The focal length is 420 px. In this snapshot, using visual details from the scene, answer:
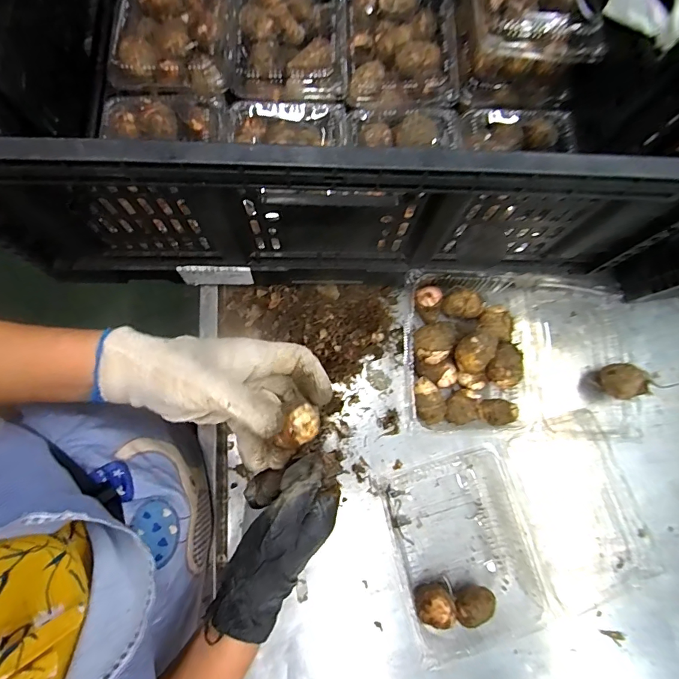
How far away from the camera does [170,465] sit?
372 mm

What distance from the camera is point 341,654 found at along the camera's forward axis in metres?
0.430

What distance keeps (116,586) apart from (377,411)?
0.977ft

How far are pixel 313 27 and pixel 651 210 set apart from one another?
415mm

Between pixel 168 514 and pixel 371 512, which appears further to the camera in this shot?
pixel 371 512

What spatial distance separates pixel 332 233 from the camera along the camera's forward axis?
39.6 centimetres

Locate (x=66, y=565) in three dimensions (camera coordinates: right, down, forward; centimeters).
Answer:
(-14.3, 11.8, 22.2)

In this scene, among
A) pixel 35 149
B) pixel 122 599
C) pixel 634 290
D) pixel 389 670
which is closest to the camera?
pixel 122 599

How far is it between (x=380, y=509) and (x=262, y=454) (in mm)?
208

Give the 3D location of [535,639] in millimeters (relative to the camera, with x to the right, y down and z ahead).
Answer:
(201, 308, 435)

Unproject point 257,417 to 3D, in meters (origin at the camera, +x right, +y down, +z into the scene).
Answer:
(-0.055, 0.053, 0.285)

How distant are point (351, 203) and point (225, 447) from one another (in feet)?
0.966

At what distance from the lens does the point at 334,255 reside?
0.439m

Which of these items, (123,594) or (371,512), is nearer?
(123,594)

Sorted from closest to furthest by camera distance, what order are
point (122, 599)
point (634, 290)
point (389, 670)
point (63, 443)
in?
point (122, 599) → point (63, 443) → point (389, 670) → point (634, 290)

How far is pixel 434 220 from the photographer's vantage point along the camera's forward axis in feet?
1.218

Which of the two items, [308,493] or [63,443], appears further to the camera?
[63,443]

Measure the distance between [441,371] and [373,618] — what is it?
264 millimetres

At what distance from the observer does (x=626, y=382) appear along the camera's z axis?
439mm

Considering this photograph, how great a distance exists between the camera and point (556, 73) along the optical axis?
448mm

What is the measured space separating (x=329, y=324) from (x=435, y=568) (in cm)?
28.3

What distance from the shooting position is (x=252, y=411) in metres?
0.285

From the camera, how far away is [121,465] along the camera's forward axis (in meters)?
0.335
